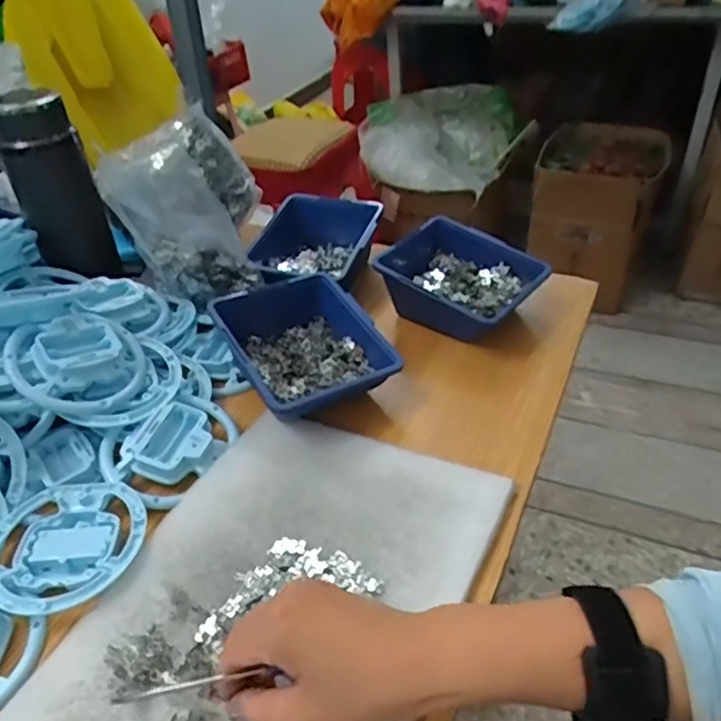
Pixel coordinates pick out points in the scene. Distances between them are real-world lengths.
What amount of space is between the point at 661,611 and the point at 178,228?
507mm

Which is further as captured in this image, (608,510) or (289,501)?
(608,510)

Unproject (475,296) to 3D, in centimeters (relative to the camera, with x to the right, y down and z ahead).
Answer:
(11.1, -6.2, 60.9)

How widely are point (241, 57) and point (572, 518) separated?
1750mm

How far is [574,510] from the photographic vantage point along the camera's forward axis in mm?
1278

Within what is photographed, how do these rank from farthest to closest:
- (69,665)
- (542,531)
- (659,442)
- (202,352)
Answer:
(659,442) > (542,531) > (202,352) > (69,665)

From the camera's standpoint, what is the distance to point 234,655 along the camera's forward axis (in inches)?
12.52

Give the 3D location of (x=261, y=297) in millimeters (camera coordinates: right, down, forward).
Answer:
(-88, -56, 564)

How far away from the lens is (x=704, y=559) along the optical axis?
1209 mm

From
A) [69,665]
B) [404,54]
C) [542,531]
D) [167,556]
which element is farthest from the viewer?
[404,54]

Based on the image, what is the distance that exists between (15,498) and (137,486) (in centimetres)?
8.5

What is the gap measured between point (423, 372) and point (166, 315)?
0.251 metres

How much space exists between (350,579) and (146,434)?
19.5 cm

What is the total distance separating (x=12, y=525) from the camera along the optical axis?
445mm

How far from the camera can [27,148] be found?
1.868ft

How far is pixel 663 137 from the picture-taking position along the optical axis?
5.191ft

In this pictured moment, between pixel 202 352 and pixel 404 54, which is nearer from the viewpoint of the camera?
pixel 202 352

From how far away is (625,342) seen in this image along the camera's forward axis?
1.630 meters

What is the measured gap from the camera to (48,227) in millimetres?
608

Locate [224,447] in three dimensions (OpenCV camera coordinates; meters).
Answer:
(-0.108, 0.069, 0.501)

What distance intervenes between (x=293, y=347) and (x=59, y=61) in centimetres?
145.9

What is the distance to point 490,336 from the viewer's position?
61.8 centimetres

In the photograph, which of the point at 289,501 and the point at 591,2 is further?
the point at 591,2
